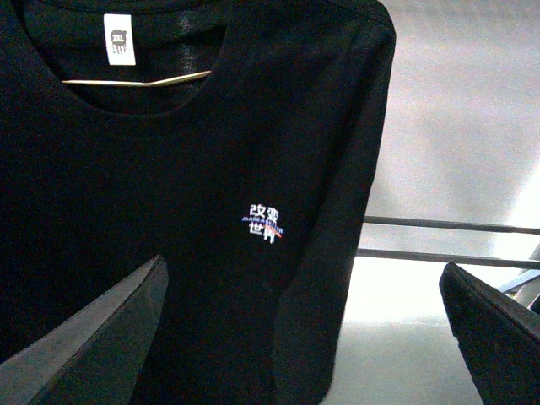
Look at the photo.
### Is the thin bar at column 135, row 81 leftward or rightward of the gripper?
Left

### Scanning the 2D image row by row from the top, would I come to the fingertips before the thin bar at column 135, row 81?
No

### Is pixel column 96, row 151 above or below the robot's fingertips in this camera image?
Above

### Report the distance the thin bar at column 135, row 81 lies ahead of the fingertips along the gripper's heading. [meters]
0.168 m

